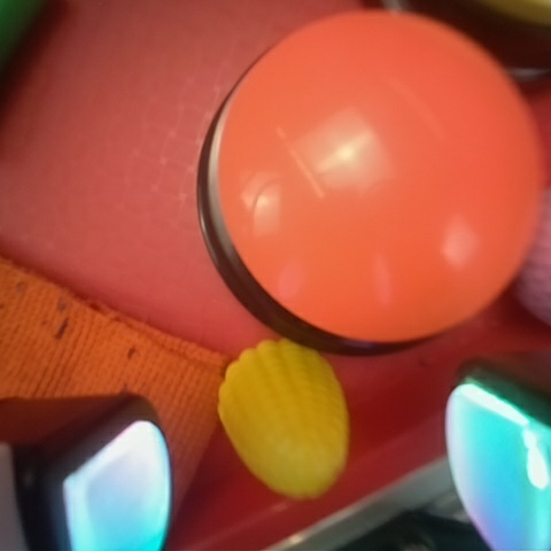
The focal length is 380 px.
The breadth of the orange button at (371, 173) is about 2.7 in.
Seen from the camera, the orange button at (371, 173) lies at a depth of 2.9 in.
